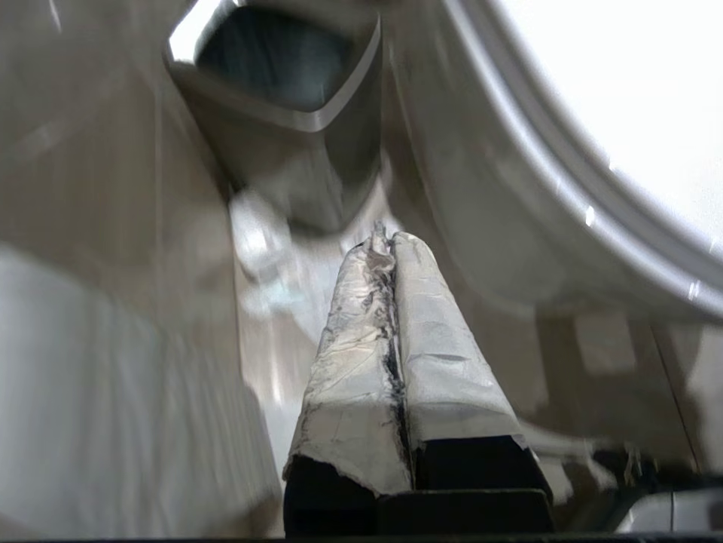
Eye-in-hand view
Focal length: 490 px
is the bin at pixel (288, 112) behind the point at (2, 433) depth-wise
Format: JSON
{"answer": true}
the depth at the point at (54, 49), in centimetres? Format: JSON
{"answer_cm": 37.0}
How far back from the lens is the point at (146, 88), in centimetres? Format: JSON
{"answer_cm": 53.5}
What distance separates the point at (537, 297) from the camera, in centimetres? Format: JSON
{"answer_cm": 72.7}
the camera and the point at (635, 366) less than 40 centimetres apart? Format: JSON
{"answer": false}
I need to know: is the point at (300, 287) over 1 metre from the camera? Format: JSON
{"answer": false}
